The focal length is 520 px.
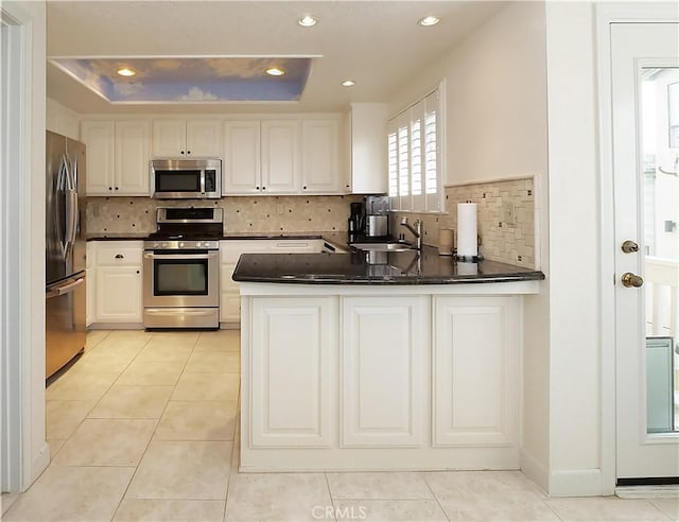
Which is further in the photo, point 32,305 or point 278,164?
point 278,164

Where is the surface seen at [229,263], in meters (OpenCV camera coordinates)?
(-1.11, 0.03, 5.30)

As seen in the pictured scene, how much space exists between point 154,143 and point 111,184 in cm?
61

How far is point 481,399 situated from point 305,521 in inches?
36.9

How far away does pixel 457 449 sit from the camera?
2369 mm

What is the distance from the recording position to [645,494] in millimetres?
2150

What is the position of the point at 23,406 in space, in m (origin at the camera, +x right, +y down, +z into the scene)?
(-1.33, 0.62, 2.21)

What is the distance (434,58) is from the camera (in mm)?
3490

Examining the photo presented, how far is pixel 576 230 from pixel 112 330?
15.1 ft

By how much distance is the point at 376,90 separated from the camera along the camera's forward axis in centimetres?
442

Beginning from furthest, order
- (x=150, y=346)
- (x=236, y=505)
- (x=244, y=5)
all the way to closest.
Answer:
(x=150, y=346) → (x=244, y=5) → (x=236, y=505)

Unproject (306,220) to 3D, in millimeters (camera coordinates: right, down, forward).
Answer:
(-382, -466, 5965)

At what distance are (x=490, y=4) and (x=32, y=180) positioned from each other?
2291mm

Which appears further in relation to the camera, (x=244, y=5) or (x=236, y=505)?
(x=244, y=5)

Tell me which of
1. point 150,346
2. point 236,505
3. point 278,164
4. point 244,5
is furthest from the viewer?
point 278,164

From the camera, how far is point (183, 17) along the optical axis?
273cm

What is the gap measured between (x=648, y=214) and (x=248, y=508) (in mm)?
2005

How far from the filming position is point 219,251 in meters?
5.25

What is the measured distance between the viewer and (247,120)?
5477mm

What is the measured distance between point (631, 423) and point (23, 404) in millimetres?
2556

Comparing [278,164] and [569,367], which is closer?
[569,367]

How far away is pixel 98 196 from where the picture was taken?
5.62m

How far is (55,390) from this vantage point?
11.2ft
